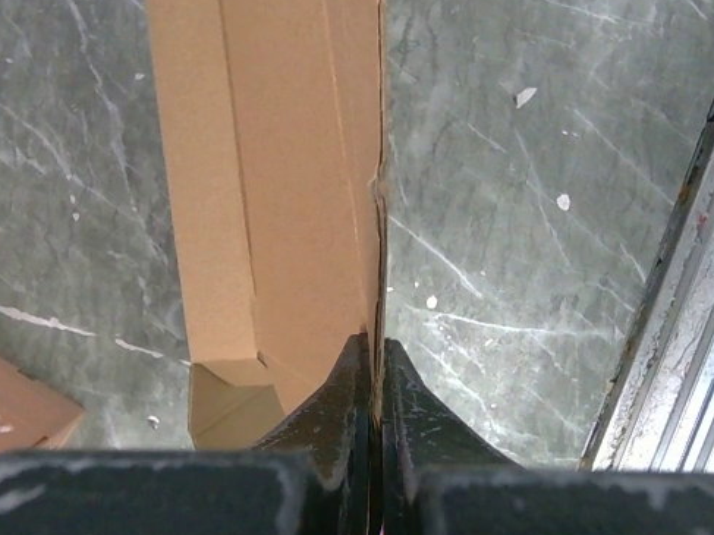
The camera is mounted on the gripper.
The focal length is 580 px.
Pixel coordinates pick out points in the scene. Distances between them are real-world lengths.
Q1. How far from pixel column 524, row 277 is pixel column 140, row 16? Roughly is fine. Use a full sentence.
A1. Measured in 3D, the distance from pixel column 140, row 16 to pixel column 524, row 277 is 28 centimetres.

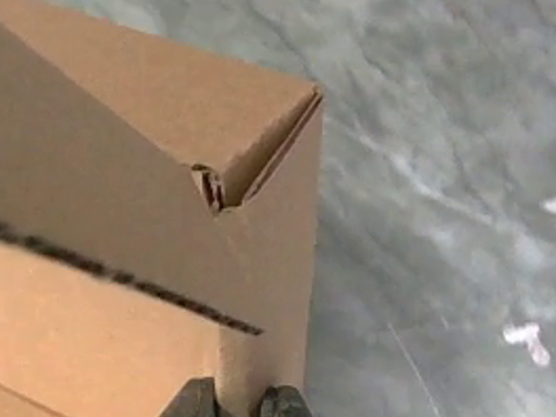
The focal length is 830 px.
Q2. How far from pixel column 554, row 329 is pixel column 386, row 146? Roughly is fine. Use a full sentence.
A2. Measured in 3D, the distance from pixel column 386, row 146 to pixel column 554, row 329 is 6 centimetres.

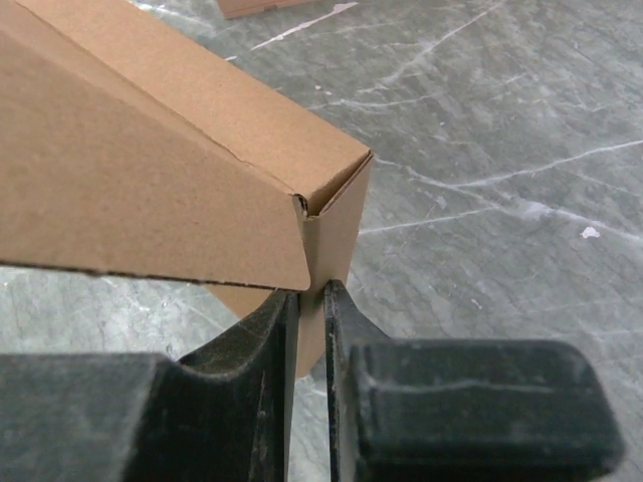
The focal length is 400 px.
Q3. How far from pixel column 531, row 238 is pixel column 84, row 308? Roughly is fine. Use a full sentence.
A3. Measured in 3D, the distance from pixel column 84, row 308 to pixel column 531, row 238 is 28 centimetres.

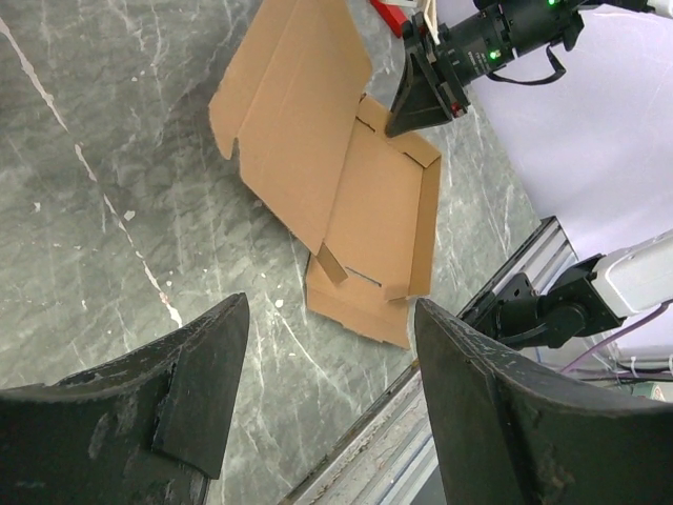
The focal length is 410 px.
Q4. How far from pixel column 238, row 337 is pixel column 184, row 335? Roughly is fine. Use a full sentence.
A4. Measured in 3D, the distance from pixel column 184, row 335 to pixel column 238, row 337 is 3 centimetres.

